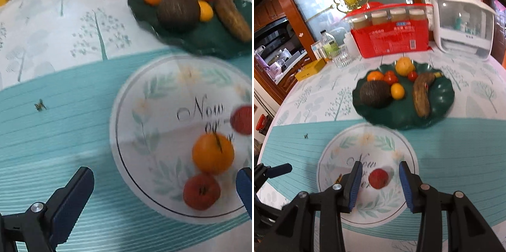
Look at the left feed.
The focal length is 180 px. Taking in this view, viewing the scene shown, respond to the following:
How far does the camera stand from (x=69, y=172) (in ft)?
0.58

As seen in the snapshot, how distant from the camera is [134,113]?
196 mm

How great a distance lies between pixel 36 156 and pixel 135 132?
0.376ft

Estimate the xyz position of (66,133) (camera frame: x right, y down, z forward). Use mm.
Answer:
(-65, 9, 193)

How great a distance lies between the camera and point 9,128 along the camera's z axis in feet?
0.66

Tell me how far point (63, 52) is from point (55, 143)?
12.9 cm

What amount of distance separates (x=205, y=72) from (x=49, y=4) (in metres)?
0.33

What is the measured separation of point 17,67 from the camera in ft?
0.78

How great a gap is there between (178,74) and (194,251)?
0.20 m

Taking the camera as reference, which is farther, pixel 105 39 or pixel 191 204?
pixel 105 39

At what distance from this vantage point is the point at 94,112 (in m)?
0.20

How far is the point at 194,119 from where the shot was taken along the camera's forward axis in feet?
0.62

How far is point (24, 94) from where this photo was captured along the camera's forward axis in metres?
0.22

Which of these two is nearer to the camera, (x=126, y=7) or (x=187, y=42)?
(x=187, y=42)

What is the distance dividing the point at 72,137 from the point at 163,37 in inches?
6.21

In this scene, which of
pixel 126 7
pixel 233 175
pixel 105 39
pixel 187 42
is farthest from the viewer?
pixel 126 7

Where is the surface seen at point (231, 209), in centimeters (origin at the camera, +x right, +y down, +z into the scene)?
(10.3, 8.8, 15.0)

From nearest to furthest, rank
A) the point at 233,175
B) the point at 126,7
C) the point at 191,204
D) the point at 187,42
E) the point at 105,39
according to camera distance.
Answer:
the point at 191,204 < the point at 233,175 < the point at 187,42 < the point at 105,39 < the point at 126,7

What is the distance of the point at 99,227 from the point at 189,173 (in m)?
0.10

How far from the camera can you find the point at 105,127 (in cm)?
19.3

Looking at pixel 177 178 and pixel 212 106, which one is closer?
pixel 177 178

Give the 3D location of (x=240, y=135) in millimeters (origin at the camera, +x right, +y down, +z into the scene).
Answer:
(127, 12, 178)

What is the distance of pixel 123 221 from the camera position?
0.518ft
